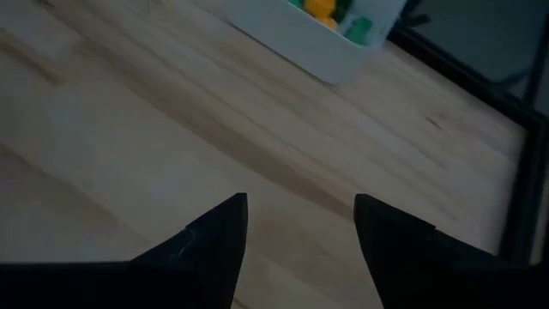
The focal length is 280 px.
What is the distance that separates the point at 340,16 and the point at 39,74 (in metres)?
0.353

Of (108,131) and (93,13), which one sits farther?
(93,13)

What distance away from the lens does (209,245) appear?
0.214 feet

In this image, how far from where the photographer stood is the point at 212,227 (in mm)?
74

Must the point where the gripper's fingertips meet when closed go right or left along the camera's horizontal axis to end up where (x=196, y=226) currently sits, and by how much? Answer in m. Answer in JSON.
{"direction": "left", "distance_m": 0.033}

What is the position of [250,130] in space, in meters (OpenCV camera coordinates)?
(-0.030, -0.029, 0.315)

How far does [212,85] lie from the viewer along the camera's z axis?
0.323 m

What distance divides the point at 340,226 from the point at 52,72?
1.137 ft

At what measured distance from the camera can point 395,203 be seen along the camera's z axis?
1.058 feet

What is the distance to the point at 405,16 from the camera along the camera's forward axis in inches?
15.95

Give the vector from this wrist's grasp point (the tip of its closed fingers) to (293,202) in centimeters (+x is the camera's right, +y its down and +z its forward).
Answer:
(0.7, 3.1, 19.1)

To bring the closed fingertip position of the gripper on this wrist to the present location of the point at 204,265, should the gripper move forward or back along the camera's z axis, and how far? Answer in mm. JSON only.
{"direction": "back", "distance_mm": 48}

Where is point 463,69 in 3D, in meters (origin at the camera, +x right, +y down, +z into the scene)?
(0.265, -0.123, 0.393)

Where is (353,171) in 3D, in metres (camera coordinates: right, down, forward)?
(0.089, 0.017, 0.325)

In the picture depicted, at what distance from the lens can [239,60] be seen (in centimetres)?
34.1

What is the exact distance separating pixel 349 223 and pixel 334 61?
7.12 inches

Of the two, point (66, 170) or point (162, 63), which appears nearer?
point (66, 170)

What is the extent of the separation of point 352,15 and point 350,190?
22.9 centimetres

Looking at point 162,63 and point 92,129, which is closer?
point 92,129

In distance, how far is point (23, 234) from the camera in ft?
0.795

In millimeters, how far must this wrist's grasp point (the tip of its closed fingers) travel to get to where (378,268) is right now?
35

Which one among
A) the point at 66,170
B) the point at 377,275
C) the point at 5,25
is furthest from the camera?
the point at 5,25

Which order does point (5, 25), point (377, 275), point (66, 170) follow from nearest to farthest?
point (377, 275) < point (66, 170) < point (5, 25)

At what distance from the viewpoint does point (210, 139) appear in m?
0.303

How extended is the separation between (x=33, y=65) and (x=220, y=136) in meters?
0.207

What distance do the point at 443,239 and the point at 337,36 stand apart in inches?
9.94

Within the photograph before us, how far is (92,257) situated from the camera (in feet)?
0.811
